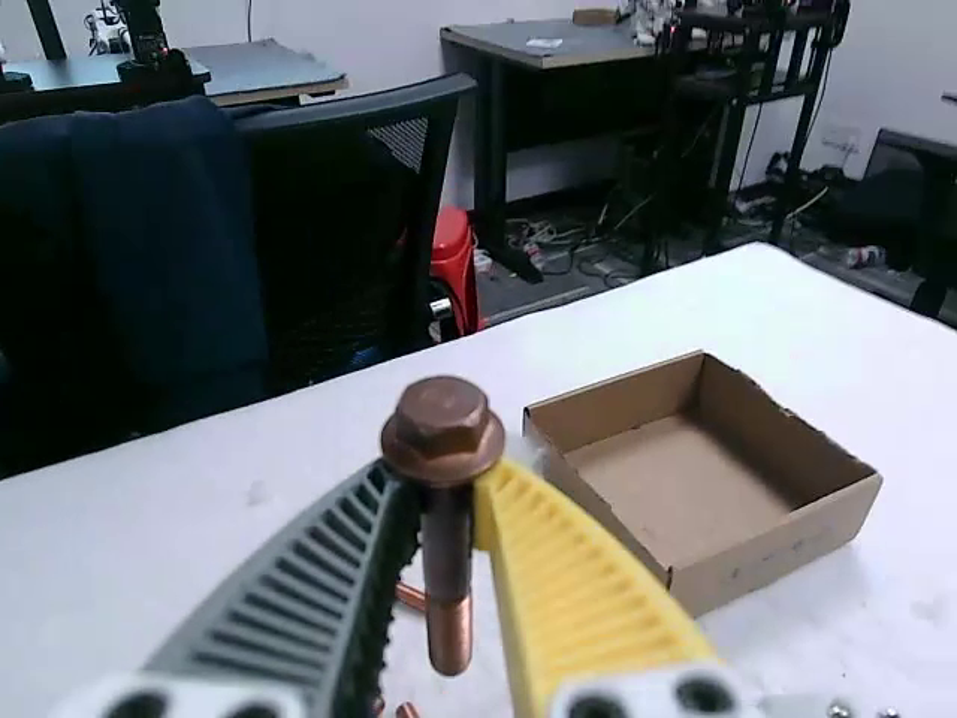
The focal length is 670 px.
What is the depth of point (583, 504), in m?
0.386
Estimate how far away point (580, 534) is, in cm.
10.3
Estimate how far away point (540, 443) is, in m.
0.417
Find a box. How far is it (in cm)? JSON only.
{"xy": [778, 525], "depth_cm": 34.8}
